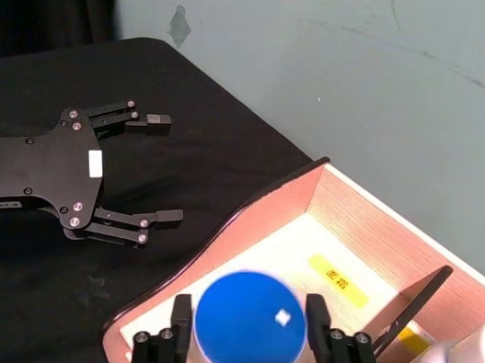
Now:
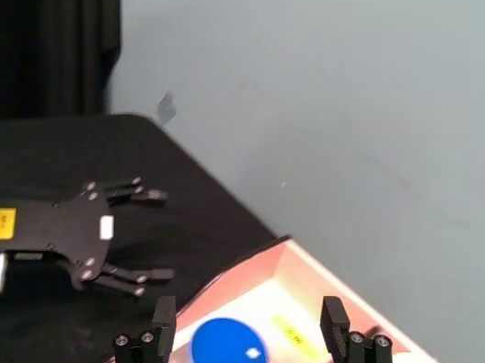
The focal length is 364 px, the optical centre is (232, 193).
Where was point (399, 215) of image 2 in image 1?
[469, 123]
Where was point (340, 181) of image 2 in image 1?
[389, 87]
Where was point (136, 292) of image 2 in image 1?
[139, 239]
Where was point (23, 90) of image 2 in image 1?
[24, 24]
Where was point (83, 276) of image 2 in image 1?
[71, 224]
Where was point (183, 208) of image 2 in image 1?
[204, 137]
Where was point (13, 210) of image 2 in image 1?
out of view
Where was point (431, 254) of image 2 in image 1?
out of view
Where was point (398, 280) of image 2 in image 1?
[463, 204]
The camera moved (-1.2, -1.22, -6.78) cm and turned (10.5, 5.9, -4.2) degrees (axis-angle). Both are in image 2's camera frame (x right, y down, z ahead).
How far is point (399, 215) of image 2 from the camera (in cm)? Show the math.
Match in image 1: (469, 123)
Lens distortion: small
Without the rotation = (469, 123) rotated by (-10.5, -5.9, 4.2) degrees = (418, 208)
Shift in x = 418 − 399 = 19 px
Pixels from centre = 418 − 232 = 186 px
Depth = (focal length × move right − pixels from centre × move ahead) ÷ shift = (364 × (-1.2) − 186 × (-6.78)) ÷ 19 = (-436.8 − (-1261.08)) ÷ 19 = 824.28 ÷ 19 = 43.4 cm
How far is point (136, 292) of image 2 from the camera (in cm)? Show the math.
Match in image 1: (139, 239)
Lens distortion: small
Without the rotation = (139, 239) rotated by (-10.5, -5.9, 4.2) degrees = (87, 303)
Shift in x = 87 − 136 = -49 px
Pixels from centre = 87 − 232 = -145 px
Depth = (focal length × move right − pixels from centre × move ahead) ÷ shift = (364 × (-1.2) − (-145) × (-6.78)) ÷ (-49) = (-436.8 − 983.1) ÷ (-49) = -1419.9 ÷ (-49) = 29.0 cm
